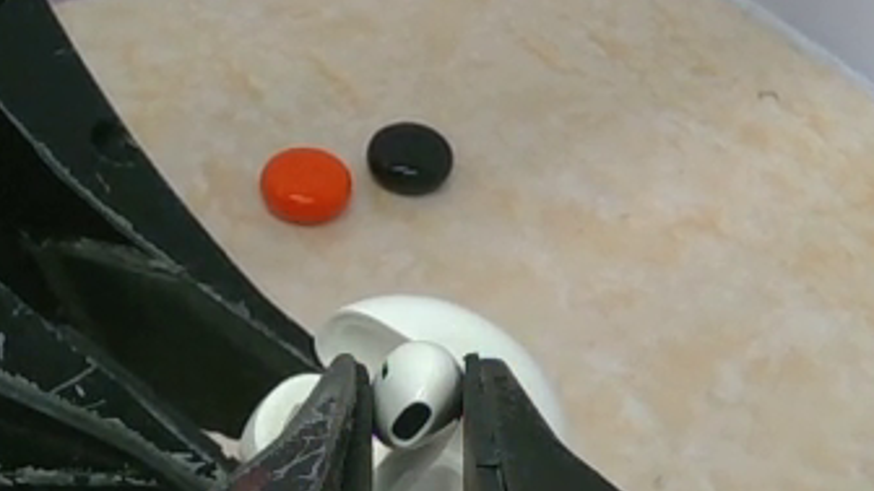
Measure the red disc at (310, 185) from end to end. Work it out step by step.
True span ≈ 4.6 cm
Endpoints: (261, 185), (349, 185)
Span in the image = 349 − 261 = 88 px
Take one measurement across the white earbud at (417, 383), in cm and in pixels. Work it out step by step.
True span ≈ 1.5 cm
Endpoints: (417, 341), (417, 448)
Span in the image = 448 − 341 = 107 px
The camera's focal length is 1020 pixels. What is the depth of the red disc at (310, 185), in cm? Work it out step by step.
Distance from the camera = focal length × true span / span in the image = 1020 × 4.6 / 88 = 53.3 cm
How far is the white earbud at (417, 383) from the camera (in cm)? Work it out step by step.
Distance from the camera = focal length × true span / span in the image = 1020 × 1.5 / 107 = 14.3 cm
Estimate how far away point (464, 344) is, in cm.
15.8
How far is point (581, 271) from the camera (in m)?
0.55
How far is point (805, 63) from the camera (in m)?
0.73
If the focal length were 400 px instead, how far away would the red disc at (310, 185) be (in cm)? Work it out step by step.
Distance from the camera = focal length × true span / span in the image = 400 × 4.6 / 88 = 20.9 cm
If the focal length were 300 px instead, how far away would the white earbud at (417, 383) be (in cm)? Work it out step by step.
Distance from the camera = focal length × true span / span in the image = 300 × 1.5 / 107 = 4.2 cm
